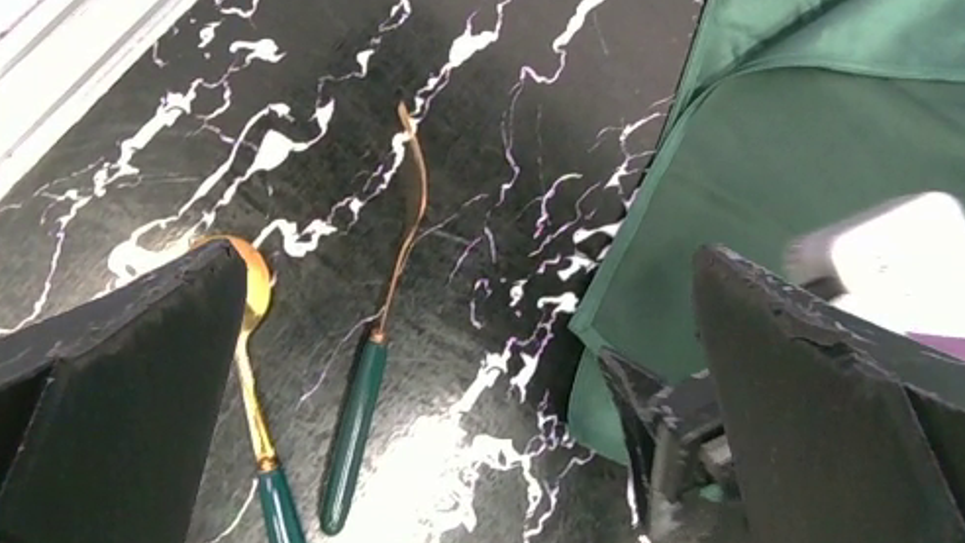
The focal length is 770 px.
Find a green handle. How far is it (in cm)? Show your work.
Position in the image: (365, 387)
Opposite edges: (328, 534), (375, 341)
Apparent size = sqrt((375 - 328)^2 + (534 - 341)^2) = 199 px
Actual size: about 8.4 cm
Distance = focal length * actual size / apparent size = 770 * 8.4 / 199 = 32.5 cm
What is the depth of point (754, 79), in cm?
42.4
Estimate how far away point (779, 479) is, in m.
0.109
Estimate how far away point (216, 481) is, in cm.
32.4
